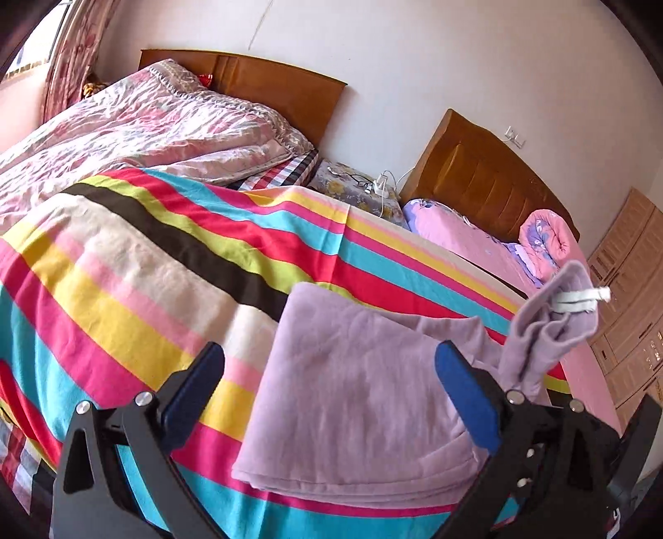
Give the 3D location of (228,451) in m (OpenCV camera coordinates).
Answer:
(-0.081, 0.141, 0.154)

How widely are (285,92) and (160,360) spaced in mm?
1549

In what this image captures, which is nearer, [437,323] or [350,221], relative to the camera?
[437,323]

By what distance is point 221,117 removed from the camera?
0.99 meters

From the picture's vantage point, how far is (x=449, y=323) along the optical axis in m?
0.35

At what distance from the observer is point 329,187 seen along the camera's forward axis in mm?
1219

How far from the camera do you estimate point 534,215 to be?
135.8cm

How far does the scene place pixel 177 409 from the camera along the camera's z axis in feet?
0.21

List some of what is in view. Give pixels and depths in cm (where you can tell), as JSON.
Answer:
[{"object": "striped blanket", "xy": [137, 265], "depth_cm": 21.4}, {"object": "waistband", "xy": [551, 328]}]

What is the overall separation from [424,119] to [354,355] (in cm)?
158.7

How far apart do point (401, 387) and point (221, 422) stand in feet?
0.59

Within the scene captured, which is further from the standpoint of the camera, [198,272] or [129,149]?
[129,149]

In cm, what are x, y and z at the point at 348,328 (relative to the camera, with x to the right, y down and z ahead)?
(1.9, 5.8, 26.2)

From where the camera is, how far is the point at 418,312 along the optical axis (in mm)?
378

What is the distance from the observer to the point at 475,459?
0.573 ft

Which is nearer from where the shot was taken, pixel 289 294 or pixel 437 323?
pixel 289 294

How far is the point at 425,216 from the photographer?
1251 millimetres

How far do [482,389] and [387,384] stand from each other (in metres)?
0.18
